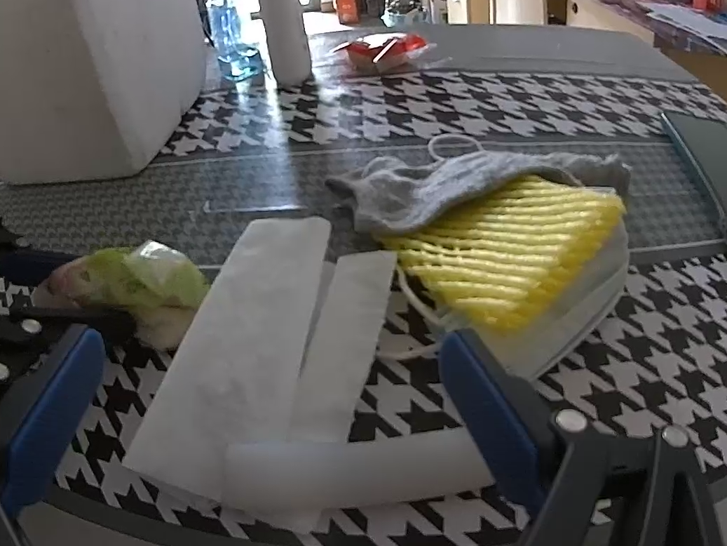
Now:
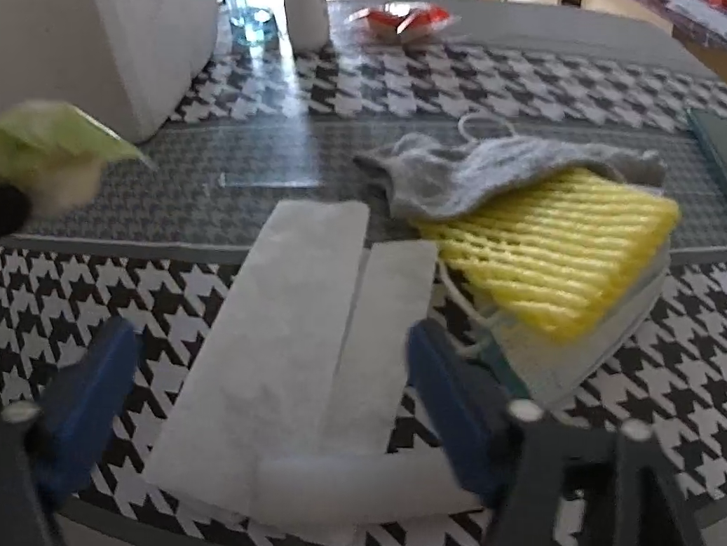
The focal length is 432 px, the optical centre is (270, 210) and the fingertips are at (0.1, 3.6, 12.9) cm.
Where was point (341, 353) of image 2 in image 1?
[306, 352]
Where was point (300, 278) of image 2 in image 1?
[267, 286]
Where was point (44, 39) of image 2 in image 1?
[42, 80]
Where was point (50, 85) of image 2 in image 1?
[49, 122]
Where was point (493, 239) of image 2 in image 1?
[447, 246]
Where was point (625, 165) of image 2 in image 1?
[585, 170]
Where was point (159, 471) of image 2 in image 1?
[140, 463]
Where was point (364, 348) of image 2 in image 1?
[327, 348]
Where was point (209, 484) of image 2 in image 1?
[184, 473]
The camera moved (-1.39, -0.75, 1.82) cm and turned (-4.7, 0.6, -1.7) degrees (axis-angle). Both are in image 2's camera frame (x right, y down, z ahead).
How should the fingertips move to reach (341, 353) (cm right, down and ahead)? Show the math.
Match in image 1: (306, 352)
Lens distortion: small
With the camera's turn undone = (306, 352) rotated by (4.7, -0.6, 1.7) degrees = (297, 314)
Parallax in x = 297 - 341 = -44 px
Pixels from centre = 297 - 270 = 27 px
Depth = (focal length * move right - pixels from centre * move ahead) / parallax = (432 * (-1.39) - 27 * 1.82) / (-44) = (-600.48 - 49.14) / (-44) = -649.62 / (-44) = 14.8 cm
Right of the camera: about 2.6 cm
Down from the camera: about 5.2 cm
From the fingertips = (right, down, depth) - fingertips = (2.6, 5.2, 14.8) - (0.1, 3.6, 12.9) = (2.5, 1.6, 1.9) cm
Between the fingers? no
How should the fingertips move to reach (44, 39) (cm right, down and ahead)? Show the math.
Match in image 1: (42, 80)
Lens distortion: too large to triangulate
Depth: about 24.0 cm
Right of the camera: about -14.9 cm
Down from the camera: about -11.3 cm
From the fingertips = (right, down, depth) - fingertips = (-14.9, -11.3, 24.0) - (0.1, 3.6, 12.9) = (-15.0, -14.9, 11.1) cm
Between the fingers? no
